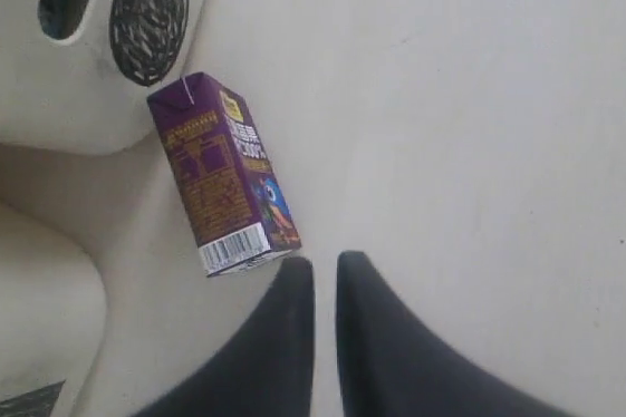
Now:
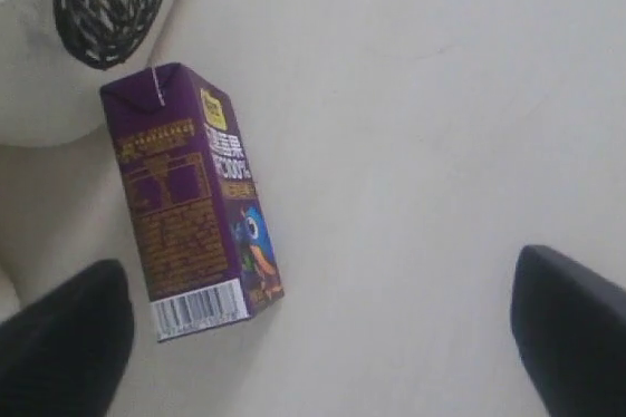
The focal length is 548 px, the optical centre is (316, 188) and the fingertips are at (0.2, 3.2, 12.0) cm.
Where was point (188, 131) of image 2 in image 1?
[212, 120]
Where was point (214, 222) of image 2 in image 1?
[239, 183]
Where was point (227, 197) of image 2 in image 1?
[247, 168]
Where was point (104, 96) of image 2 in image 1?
[150, 103]
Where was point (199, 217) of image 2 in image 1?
[227, 181]
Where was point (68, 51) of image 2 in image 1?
[122, 73]
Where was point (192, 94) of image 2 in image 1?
[213, 93]
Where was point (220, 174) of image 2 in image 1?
[240, 152]
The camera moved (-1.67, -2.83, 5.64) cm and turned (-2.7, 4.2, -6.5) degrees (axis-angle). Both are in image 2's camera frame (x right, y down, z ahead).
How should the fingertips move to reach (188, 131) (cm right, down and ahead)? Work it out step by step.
In image 1: (212, 120)
Lens distortion: small
Without the rotation = (212, 120) rotated by (2.7, -4.2, 6.5) degrees = (179, 78)
Parallax in y = 78 − 131 = -53 px
Pixels from centre = 78 − 188 = -110 px
Depth = (focal length × move down − pixels from centre × move ahead) ÷ parallax = (548 × (-2.83) − (-110) × 5.64) ÷ (-53) = (-1550.84 − (-620.4)) ÷ (-53) = -930.44 ÷ (-53) = 17.6 cm
Right of the camera = (x − centre x) × depth ÷ focal length = (188 − 316) × 17.6 ÷ 548 = -4.1 cm
Down from the camera = (y − centre y) × depth ÷ focal length = (131 − 188) × 17.6 ÷ 548 = -1.8 cm
From the fingertips = (right, down, depth) − fingertips = (-4.1, -1.8, 17.6) − (0.2, 3.2, 12.0) = (-4.3, -5.0, 5.6) cm
Would the fingertips close on that exact spot? no
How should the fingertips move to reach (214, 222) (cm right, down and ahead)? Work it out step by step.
In image 1: (239, 183)
Lens distortion: small
Without the rotation = (239, 183) rotated by (2.7, -4.2, 6.5) degrees = (200, 146)
Parallax in y = 146 − 222 = -76 px
Pixels from centre = 146 − 188 = -42 px
Depth = (focal length × move down − pixels from centre × move ahead) ÷ parallax = (548 × (-2.83) − (-42) × 5.64) ÷ (-76) = (-1550.84 − (-236.88)) ÷ (-76) = -1313.96 ÷ (-76) = 17.3 cm
Right of the camera = (x − centre x) × depth ÷ focal length = (214 − 316) × 17.3 ÷ 548 = -3.2 cm
Down from the camera = (y − centre y) × depth ÷ focal length = (222 − 188) × 17.3 ÷ 548 = 1.1 cm
From the fingertips = (right, down, depth) − fingertips = (-3.2, 1.1, 17.3) − (0.2, 3.2, 12.0) = (-3.4, -2.1, 5.3) cm
Would the fingertips close on that exact spot? no
